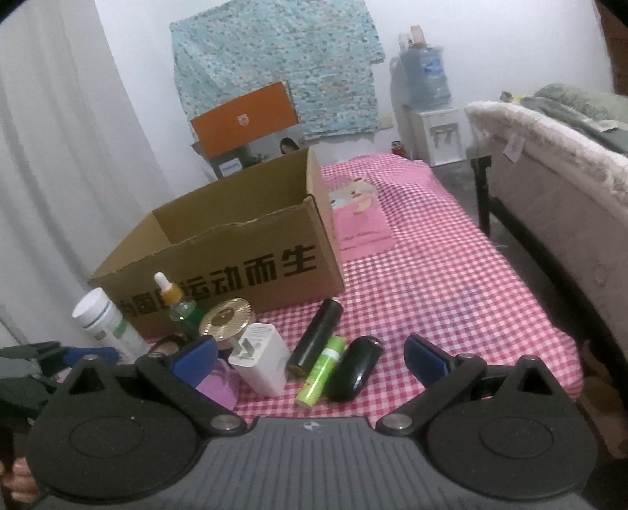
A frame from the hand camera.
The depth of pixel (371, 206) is 16.2in.
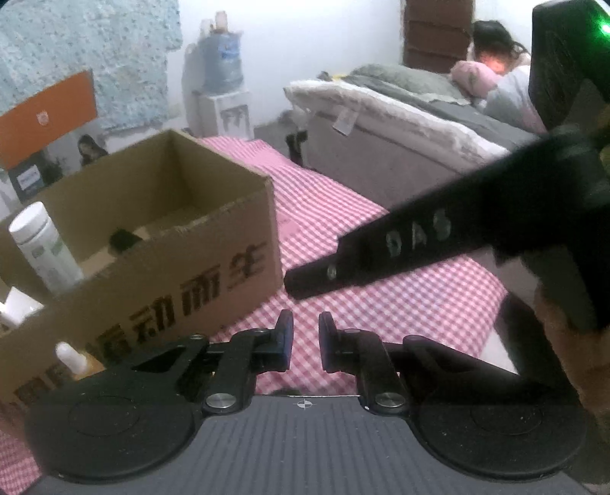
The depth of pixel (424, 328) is 8.3in.
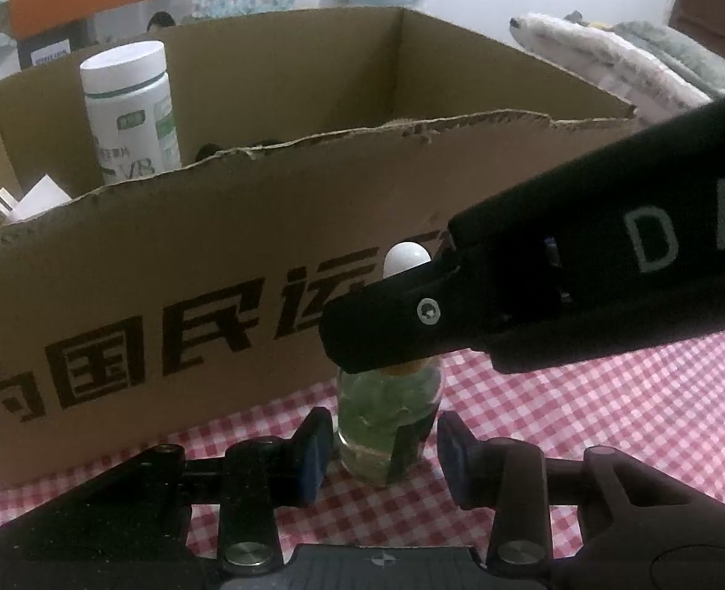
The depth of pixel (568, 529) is 5.5in.
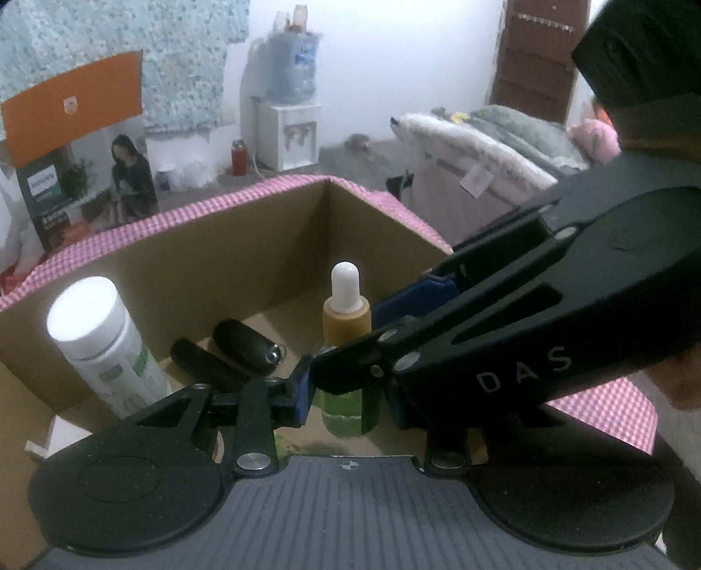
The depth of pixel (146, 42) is 34.5in.
